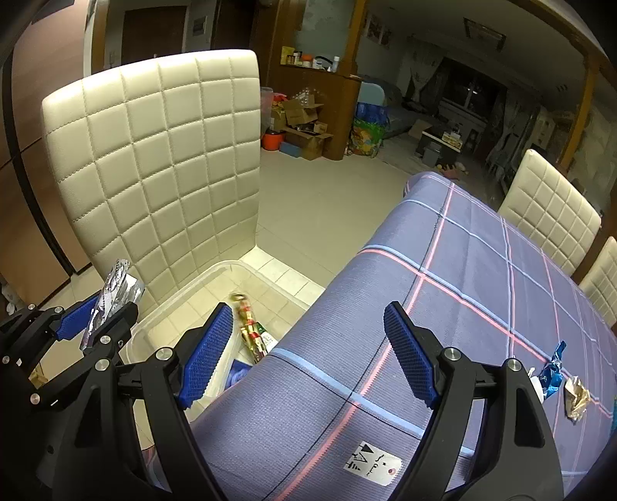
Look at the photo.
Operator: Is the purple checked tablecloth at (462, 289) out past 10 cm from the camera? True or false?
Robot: True.
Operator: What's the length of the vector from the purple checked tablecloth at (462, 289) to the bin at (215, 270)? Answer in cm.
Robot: 38.4 cm.
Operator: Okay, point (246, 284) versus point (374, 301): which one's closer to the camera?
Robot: Point (374, 301).
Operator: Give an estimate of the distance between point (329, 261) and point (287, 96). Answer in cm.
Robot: 181.1 cm.
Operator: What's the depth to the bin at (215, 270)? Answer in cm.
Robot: 39.3 cm.
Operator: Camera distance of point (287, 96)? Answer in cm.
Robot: 206.4 cm.
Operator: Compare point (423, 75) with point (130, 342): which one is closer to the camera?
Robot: Point (130, 342).
